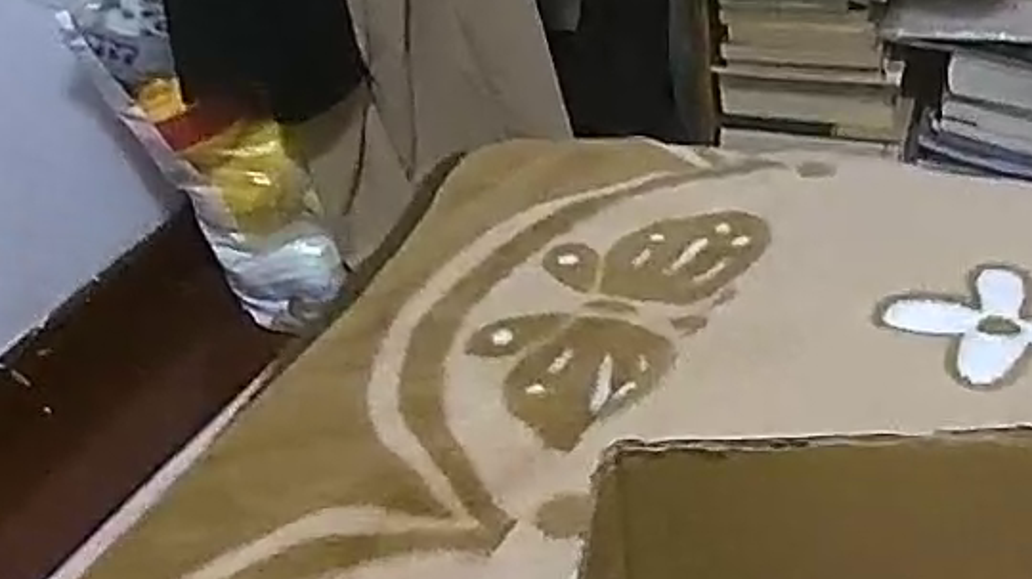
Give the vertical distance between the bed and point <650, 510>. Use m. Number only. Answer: 0.097
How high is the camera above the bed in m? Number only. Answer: 0.333
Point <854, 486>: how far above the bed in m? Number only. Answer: 0.104
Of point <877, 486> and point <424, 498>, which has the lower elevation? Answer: point <424, 498>
